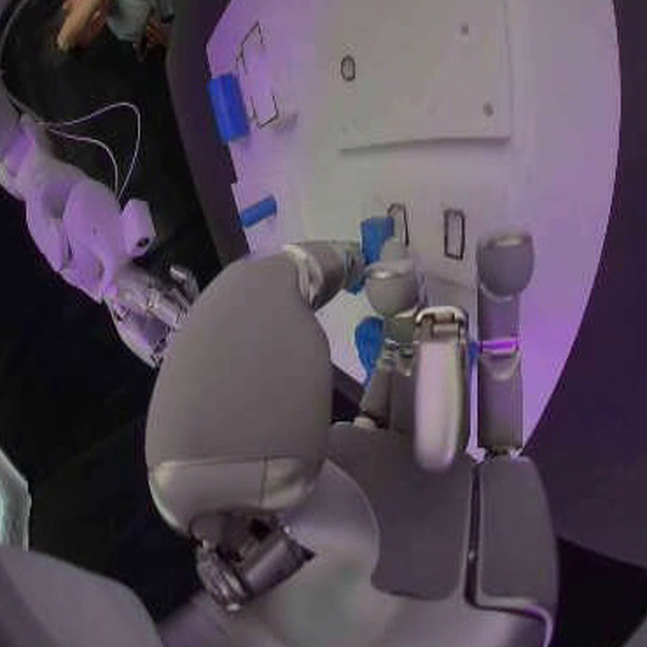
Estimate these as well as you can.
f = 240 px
Tell me the distance between the spot at pixel (303, 21) and the spot at pixel (245, 51). In inches, please. Just about 2.9 inches.
The spot at pixel (380, 151) vs the spot at pixel (500, 70): is the first one farther from the camera? Reply YES or NO. YES.
What's farther from the viewpoint: the spot at pixel (443, 105) or the spot at pixel (446, 236)? The spot at pixel (446, 236) is further away.
Please report the distance between the lens and the spot at pixel (303, 21). In inches, please. Depth: 4.3 inches.
depth of the spot at pixel (478, 77)
In inches, please. Looks like 2.6 inches.
At what distance from the camera does the spot at pixel (245, 51) appear in inches? Close to 5.9 inches.
Please determine how far apart the spot at pixel (380, 151) and the spot at pixel (500, 70) are. In inches, please. Roughly 3.2 inches in a straight line.
